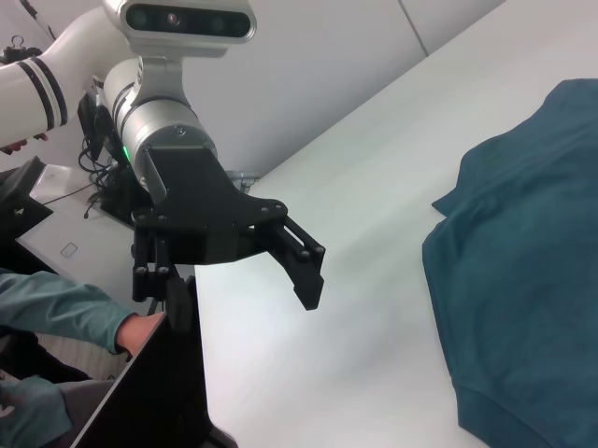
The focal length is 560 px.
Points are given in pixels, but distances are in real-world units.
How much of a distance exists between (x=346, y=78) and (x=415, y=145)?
0.240 m

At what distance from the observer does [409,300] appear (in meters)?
0.431

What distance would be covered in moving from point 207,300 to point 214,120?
300 millimetres

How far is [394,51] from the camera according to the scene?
797 mm

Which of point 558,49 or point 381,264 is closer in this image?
point 381,264

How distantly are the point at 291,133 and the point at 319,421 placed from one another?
514 mm

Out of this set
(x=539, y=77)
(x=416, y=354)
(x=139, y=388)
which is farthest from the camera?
(x=139, y=388)

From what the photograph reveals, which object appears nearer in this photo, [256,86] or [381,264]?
[381,264]

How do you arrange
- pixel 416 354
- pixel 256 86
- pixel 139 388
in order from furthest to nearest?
1. pixel 256 86
2. pixel 139 388
3. pixel 416 354

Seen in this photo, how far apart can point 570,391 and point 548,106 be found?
0.296 m

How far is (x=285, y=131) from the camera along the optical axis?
826mm

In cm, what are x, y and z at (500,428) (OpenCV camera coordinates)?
(10.5, 10.9, 30.6)

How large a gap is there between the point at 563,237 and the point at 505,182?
0.091 m

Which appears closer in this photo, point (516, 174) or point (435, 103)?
point (516, 174)

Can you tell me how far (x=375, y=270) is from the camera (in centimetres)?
48.3

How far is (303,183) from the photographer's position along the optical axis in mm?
702

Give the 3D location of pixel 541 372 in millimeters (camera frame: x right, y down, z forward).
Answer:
(132, 82, 318)

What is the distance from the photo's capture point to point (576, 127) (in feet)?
1.520

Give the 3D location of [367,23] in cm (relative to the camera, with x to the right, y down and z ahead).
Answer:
(8.5, -27.5, 77.4)

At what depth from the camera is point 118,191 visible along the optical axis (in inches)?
69.30

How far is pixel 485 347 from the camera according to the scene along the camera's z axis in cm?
35.0

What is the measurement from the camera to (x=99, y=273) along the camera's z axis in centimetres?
182.0

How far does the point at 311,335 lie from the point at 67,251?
59.78 inches
